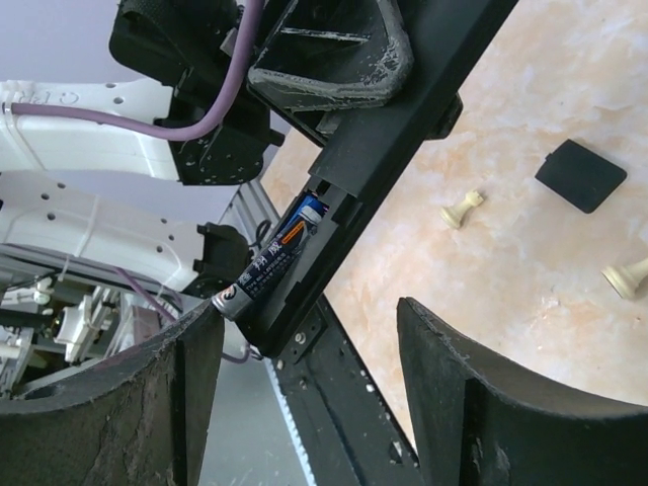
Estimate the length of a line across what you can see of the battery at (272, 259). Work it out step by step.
Real size ≈ 4.7 cm
Opposite edges: (222, 314), (323, 205)
Apparent size = √((323 − 222)² + (314 − 205)²) = 149 px
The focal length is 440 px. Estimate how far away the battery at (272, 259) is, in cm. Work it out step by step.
Depth = focal length × real size / apparent size = 440 × 4.7 / 149 = 13.9 cm
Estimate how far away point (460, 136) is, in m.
0.44
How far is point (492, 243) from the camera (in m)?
0.38
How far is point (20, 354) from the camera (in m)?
2.70
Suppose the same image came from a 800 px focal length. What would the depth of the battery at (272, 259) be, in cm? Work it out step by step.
Depth = focal length × real size / apparent size = 800 × 4.7 / 149 = 25.2 cm
